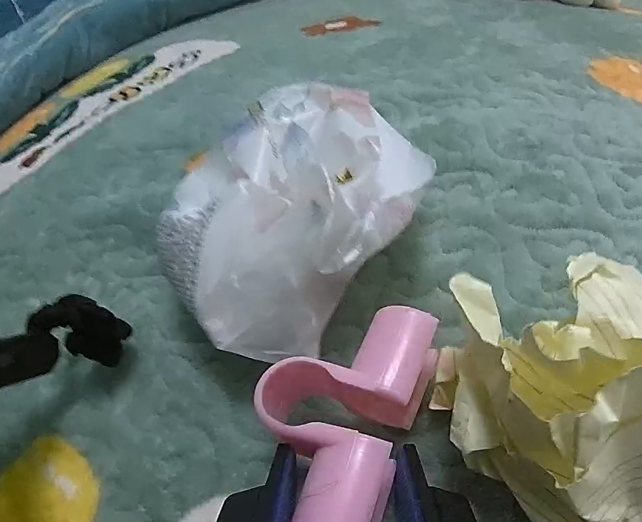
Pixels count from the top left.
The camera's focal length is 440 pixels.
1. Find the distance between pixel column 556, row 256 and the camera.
158 mm
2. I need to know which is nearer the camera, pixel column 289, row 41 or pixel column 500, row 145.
pixel column 500, row 145
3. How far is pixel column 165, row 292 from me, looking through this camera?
200 mm
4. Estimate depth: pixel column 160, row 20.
633 mm
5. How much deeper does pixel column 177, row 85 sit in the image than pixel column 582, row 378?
338 mm
